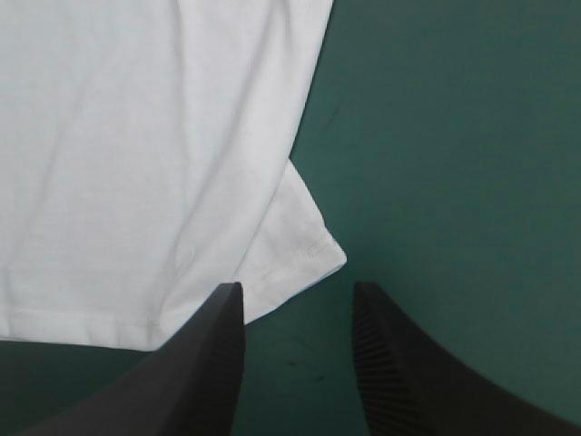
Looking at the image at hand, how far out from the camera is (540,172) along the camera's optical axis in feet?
0.927

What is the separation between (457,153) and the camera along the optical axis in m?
0.290

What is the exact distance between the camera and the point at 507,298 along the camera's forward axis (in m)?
0.273

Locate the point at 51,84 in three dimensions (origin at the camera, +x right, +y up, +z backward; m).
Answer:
(-0.173, 0.082, -0.329)

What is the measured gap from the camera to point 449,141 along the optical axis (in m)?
0.291

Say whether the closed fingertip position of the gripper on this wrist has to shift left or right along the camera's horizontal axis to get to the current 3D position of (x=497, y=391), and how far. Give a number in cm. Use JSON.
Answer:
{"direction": "right", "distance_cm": 3.1}

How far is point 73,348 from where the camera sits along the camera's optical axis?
301mm

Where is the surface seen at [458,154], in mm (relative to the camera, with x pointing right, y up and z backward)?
(109, 27, -289)

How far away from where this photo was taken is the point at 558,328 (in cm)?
26.7

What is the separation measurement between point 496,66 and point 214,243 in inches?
8.62

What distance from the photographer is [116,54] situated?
0.327 metres

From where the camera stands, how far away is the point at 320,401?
277mm

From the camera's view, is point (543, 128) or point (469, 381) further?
point (543, 128)

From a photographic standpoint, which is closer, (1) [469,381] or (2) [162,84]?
(1) [469,381]

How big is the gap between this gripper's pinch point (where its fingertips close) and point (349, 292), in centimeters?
16.9

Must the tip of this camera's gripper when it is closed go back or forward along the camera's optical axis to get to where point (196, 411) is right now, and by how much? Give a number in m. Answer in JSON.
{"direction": "back", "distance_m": 0.050}

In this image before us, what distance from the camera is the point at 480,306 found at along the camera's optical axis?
0.900ft

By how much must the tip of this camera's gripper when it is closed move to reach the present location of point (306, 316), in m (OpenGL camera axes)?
(0.009, -0.044, -0.163)

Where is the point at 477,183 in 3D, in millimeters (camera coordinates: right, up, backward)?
(119, 8, -285)

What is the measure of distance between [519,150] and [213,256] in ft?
0.680

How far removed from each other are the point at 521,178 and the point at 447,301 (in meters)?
0.090

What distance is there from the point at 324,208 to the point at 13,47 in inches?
10.32

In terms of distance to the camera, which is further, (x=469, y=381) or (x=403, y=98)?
(x=403, y=98)

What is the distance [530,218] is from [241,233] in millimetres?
181
